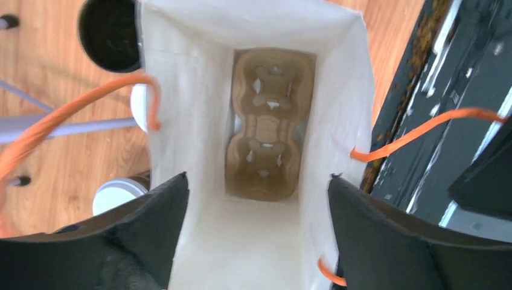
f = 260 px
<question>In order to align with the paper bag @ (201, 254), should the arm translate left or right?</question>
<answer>Left, as far as I can tell.</answer>
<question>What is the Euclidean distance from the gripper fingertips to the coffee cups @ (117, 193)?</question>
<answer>I'd put it at 11.1 inches.</answer>
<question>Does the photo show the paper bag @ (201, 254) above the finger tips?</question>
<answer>No.</answer>
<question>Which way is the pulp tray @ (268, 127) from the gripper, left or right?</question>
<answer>Confirmed: right.</answer>
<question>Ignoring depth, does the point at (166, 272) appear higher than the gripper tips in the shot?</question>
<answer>No.</answer>
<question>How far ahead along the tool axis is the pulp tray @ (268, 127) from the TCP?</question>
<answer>7.0 inches ahead.</answer>
